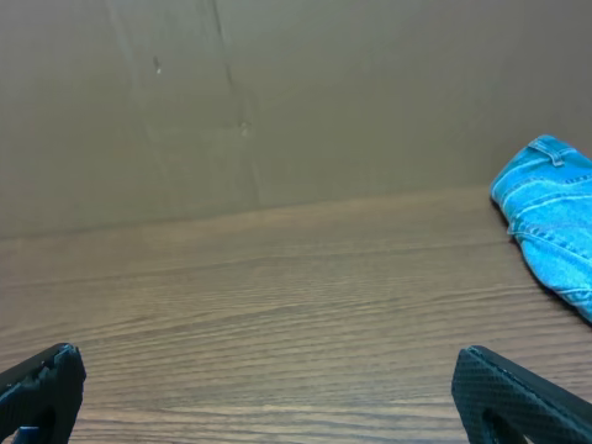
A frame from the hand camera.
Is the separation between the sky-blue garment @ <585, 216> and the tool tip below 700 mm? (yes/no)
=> Yes.
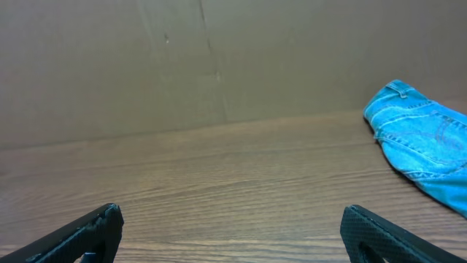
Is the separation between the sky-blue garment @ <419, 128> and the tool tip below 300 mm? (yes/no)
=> No.
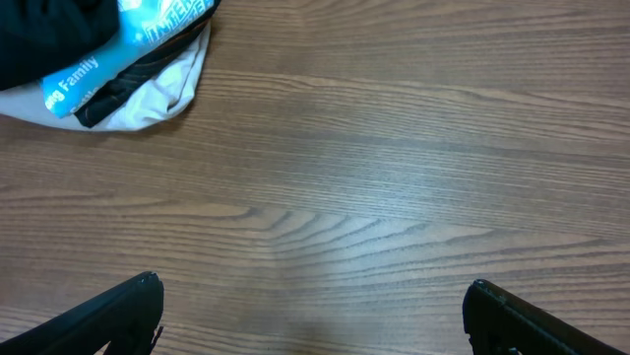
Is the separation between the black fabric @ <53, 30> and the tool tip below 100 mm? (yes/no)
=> No.
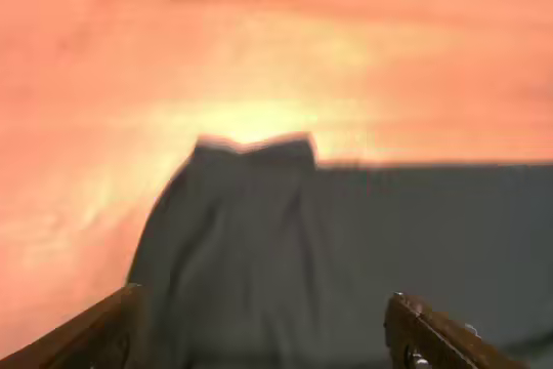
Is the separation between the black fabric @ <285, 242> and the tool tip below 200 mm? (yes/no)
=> No.
